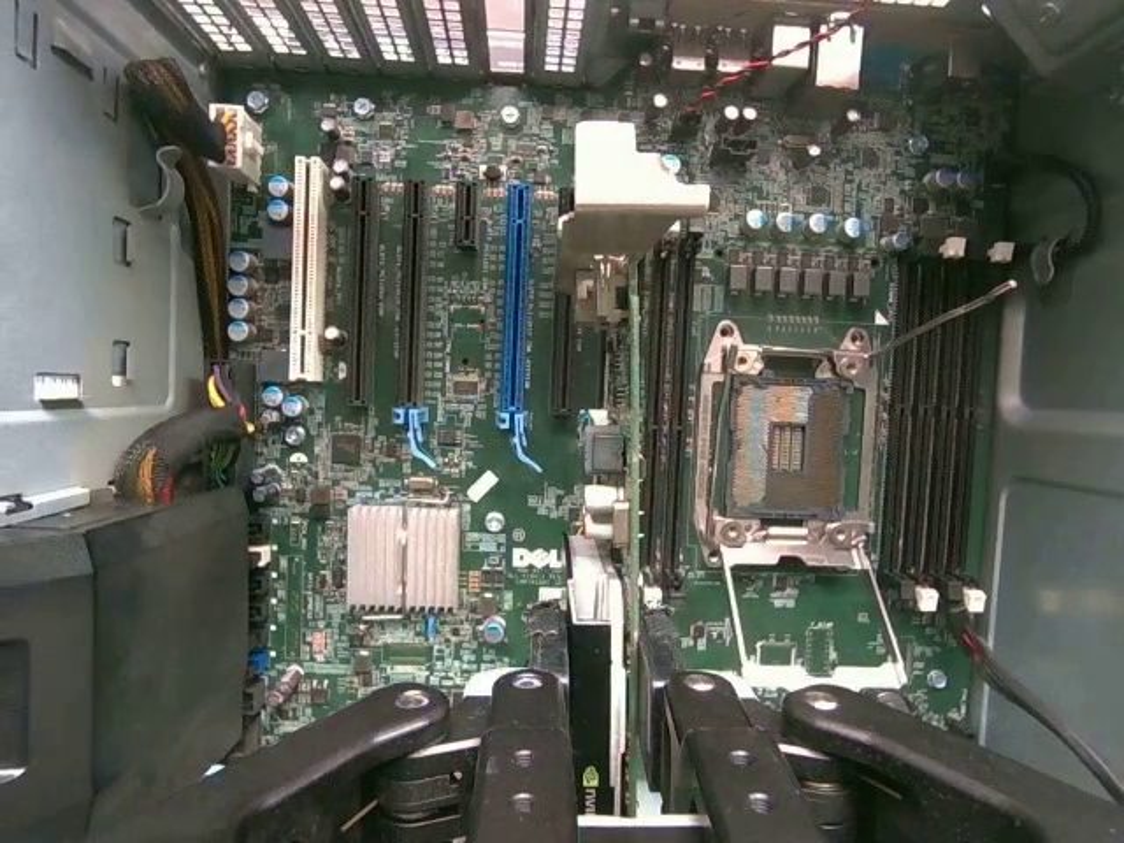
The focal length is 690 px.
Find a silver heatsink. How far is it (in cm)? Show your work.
Position in the image: (404, 548)
Edge pixels: (348, 557), (459, 557)
Size in pixels = 459 − 348 = 111 px
Real size ≈ 4.4 cm
Distance from the camera = focal length × real size ÷ size in pixels = 690 × 4.4 ÷ 111 = 27.4 cm
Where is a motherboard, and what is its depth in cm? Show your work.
Position in the image: (689, 408)
Edge pixels: (257, 408), (986, 408)
Size in pixels = 986 − 257 = 729 px
Real size ≈ 30.4 cm
Distance from the camera = focal length × real size ÷ size in pixels = 690 × 30.4 ÷ 729 = 28.8 cm
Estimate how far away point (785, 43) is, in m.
0.255
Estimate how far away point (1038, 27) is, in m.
0.229
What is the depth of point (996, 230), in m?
0.291
